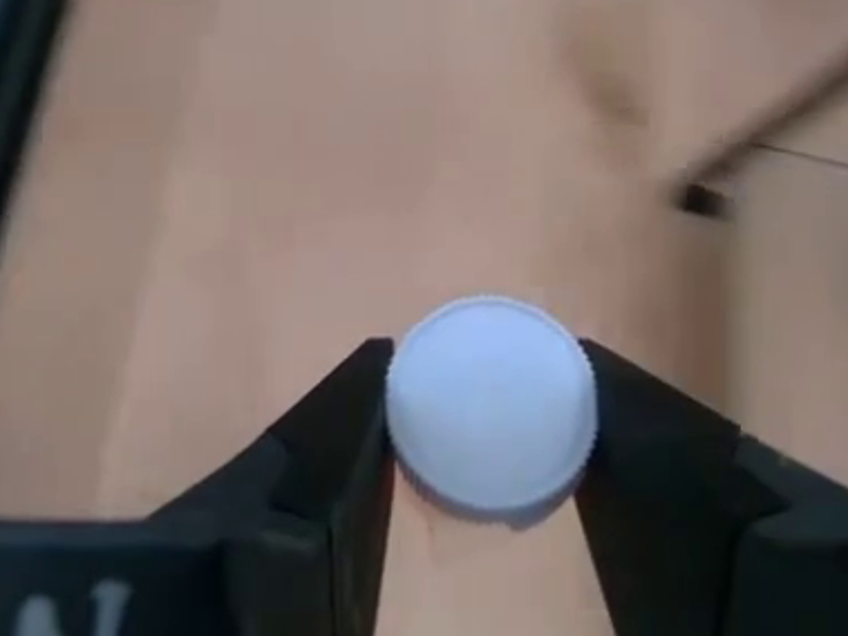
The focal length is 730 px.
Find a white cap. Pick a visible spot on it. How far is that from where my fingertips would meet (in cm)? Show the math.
Where the fingertips would meet: at (467, 380), depth ≈ 10.9 cm
White cap: at (493, 413), depth ≈ 9.0 cm
Ahead = object depth − fingertip depth = 9.0 − 10.9 = -1.9 cm
Right of the fingertips ≈ 0.1 cm
Down from the fingertips ≈ 0.1 cm
Straight-line distance = √(ahead² + right² + down²) = √((-1.9)² + 0.1² + 0.1²) = 1.9 cm
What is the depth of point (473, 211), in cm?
27.8
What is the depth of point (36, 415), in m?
0.23
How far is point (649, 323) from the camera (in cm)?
27.7
